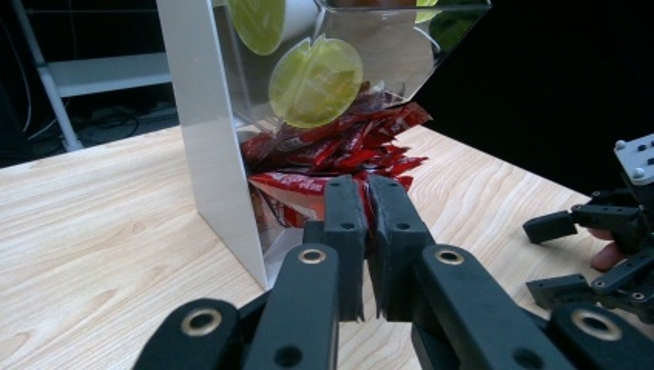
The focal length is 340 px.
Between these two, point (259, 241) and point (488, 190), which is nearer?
point (259, 241)

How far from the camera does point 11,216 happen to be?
300 millimetres

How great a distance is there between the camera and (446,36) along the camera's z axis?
19.6 centimetres

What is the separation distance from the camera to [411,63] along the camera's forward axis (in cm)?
20.4

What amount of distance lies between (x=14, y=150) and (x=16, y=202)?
1273mm

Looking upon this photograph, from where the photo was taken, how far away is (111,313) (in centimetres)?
23.2

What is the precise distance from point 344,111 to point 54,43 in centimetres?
183.6

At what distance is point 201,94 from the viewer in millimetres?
219

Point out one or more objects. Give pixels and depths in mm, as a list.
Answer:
- pod lid (316, 82): 172 mm
- red sachet (289, 188): 167 mm

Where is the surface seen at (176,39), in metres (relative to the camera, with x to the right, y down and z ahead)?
(-0.100, -0.097, 0.220)

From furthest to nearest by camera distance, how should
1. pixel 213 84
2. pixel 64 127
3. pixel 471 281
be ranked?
pixel 64 127 > pixel 213 84 > pixel 471 281

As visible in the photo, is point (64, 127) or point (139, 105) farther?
point (139, 105)

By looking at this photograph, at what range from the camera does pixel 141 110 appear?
6.190ft

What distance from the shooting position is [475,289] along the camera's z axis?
61 millimetres

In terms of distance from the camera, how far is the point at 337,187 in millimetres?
110

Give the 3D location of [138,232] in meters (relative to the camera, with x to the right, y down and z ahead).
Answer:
(-0.170, 0.042, 0.298)

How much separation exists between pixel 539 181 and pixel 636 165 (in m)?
0.214

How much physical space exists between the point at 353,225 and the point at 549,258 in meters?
0.315
